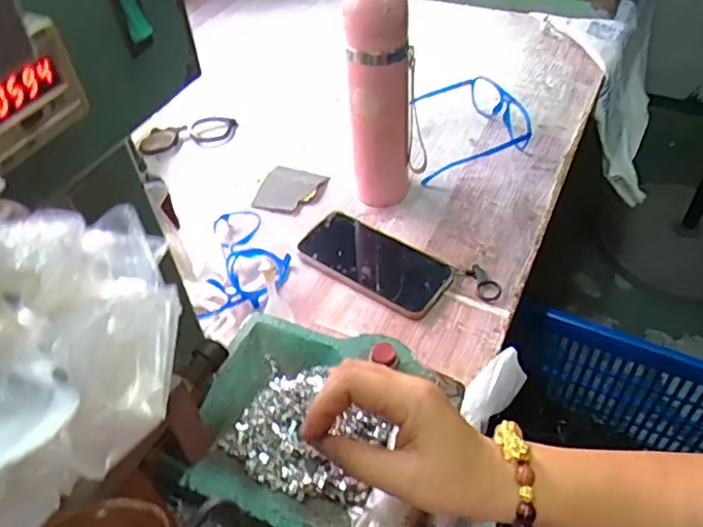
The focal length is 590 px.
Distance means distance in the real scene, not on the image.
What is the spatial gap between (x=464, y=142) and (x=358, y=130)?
203 mm

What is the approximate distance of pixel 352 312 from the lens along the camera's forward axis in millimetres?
587

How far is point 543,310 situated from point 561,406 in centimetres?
19.8

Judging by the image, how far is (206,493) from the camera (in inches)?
15.58

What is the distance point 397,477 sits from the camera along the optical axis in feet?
1.10

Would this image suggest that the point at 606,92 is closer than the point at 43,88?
No

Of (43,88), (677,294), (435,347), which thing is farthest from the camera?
(677,294)

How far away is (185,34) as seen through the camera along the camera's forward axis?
0.893 ft

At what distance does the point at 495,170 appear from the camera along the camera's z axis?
0.72 m

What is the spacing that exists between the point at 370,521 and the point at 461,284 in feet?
0.92

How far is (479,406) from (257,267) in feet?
0.87

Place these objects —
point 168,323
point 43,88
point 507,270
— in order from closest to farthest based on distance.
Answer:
point 168,323 → point 43,88 → point 507,270

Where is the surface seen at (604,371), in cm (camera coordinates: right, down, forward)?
(44.7, 19.0, 102.3)

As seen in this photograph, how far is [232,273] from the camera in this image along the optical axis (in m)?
0.60

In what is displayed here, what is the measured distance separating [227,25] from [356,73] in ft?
2.43

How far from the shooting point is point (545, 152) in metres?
0.74

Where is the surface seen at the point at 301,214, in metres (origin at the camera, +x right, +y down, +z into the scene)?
(-0.058, -0.057, 0.687)

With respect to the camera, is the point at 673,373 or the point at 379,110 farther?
the point at 673,373

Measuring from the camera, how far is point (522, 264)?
0.61 metres

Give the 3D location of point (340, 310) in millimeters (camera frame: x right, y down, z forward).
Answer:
(-11, 47, 590)

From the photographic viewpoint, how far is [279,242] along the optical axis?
64.1cm

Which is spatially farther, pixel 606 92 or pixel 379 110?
pixel 606 92

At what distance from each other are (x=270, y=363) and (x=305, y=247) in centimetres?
18.2
